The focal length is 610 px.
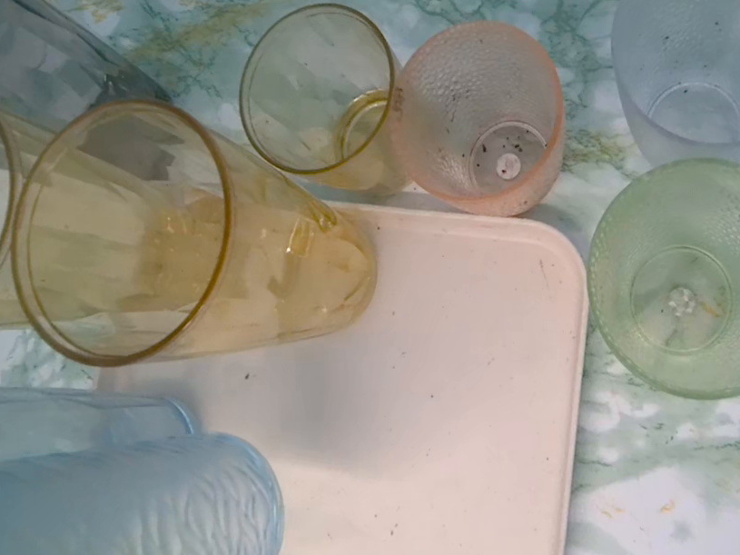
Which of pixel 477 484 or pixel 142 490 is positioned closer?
pixel 142 490

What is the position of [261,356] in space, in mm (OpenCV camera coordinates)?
(-54, 40, 362)

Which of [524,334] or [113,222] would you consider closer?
[113,222]

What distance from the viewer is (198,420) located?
372 mm

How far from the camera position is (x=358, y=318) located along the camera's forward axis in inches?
13.40

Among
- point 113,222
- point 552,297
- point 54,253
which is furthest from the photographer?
point 552,297

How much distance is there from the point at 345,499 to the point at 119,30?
0.311 metres

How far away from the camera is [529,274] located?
0.303 meters

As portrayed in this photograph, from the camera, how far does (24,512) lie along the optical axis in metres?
0.187

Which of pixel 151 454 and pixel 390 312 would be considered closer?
pixel 151 454

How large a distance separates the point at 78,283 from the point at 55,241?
0.016m

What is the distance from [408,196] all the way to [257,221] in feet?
0.443

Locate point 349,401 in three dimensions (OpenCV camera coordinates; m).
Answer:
(-0.006, 0.061, 0.337)

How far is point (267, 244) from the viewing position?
22.6 centimetres

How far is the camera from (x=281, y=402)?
1.158 feet

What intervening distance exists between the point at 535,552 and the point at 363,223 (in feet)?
0.595

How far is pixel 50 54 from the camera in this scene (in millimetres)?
320

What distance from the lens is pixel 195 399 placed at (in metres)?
0.375

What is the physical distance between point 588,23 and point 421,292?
16.3 centimetres

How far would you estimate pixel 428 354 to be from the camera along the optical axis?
32.1cm

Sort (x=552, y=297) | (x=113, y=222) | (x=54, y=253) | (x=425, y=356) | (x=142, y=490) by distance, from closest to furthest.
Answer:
(x=142, y=490), (x=54, y=253), (x=113, y=222), (x=552, y=297), (x=425, y=356)

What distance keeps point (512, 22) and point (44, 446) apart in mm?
283

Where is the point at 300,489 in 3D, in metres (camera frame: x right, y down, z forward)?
(-0.031, 0.104, 0.343)
